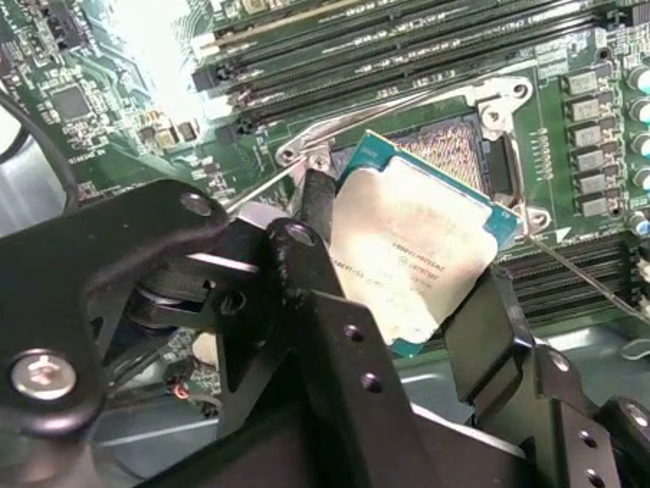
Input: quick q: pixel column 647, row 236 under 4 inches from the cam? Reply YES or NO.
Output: NO
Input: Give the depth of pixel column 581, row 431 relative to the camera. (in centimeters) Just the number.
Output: 9.2
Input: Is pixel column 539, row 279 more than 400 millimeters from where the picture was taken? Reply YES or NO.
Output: NO
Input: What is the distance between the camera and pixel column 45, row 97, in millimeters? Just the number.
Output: 233
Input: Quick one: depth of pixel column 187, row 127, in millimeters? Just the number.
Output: 233
